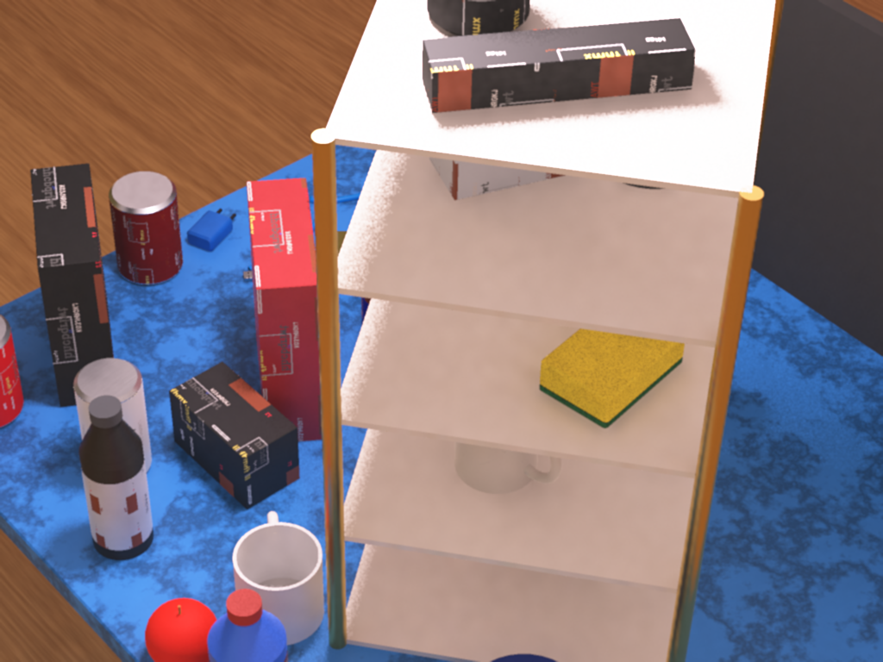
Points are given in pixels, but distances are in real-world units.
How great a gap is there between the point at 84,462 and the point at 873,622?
2.490 ft

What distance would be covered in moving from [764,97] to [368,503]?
1.637 ft

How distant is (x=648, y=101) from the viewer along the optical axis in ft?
4.726

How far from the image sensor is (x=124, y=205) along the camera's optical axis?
2094mm

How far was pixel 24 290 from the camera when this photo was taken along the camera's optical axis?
3.302 m

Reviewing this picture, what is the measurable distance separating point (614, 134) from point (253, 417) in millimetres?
632

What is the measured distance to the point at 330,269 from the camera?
1.477 meters

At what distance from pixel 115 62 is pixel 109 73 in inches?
1.54

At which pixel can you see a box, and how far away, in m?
[234,434], 1.891 m

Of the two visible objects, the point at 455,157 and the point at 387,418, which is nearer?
the point at 455,157

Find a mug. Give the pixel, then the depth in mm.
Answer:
(283, 566), 1839 mm

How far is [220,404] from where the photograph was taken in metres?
1.921

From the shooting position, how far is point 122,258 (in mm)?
2147

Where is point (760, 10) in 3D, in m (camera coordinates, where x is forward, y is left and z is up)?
(1.534, -0.254, 0.255)

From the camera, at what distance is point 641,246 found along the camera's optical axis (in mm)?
1542

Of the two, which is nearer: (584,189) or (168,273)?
(584,189)

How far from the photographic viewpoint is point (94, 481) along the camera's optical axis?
1.796 meters

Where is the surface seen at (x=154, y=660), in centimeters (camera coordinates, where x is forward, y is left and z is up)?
(174.8, 26.0, -29.9)

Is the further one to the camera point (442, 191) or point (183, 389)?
point (183, 389)
